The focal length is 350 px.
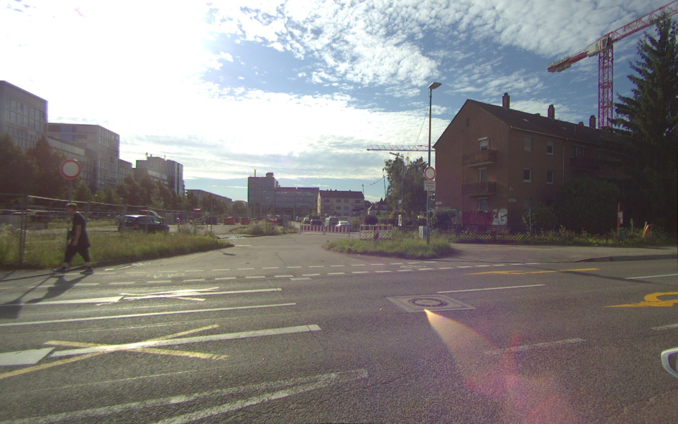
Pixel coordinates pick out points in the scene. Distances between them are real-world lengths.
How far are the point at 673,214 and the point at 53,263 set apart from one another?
3999cm

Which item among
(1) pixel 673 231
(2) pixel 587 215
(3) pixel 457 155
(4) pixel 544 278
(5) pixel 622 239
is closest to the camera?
(4) pixel 544 278

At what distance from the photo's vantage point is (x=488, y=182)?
1252 inches

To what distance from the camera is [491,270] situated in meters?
9.90

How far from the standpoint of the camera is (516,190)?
31722 millimetres

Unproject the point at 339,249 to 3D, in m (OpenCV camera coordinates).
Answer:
(-0.12, 1.65, 16.76)

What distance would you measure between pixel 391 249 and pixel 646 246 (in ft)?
45.2

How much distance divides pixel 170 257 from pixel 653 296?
1388 cm

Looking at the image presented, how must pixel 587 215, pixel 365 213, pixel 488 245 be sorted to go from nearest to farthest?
pixel 488 245 → pixel 587 215 → pixel 365 213

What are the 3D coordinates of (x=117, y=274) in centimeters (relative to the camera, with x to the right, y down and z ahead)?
(-575, 148, 890)

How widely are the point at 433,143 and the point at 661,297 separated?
3400cm

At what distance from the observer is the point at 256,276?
8966 millimetres

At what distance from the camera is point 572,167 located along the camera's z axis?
35.7 m

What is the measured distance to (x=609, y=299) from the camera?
21.5 ft

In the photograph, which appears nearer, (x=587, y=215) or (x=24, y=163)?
(x=587, y=215)

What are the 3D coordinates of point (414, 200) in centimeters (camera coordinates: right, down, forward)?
(1236, -234, 5907)

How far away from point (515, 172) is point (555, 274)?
24890 millimetres

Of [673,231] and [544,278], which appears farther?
[673,231]

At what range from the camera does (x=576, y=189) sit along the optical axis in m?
29.2

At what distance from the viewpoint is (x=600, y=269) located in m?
10.5

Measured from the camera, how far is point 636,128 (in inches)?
1173

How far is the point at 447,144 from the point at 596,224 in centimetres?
1522

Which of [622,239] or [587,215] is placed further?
[587,215]
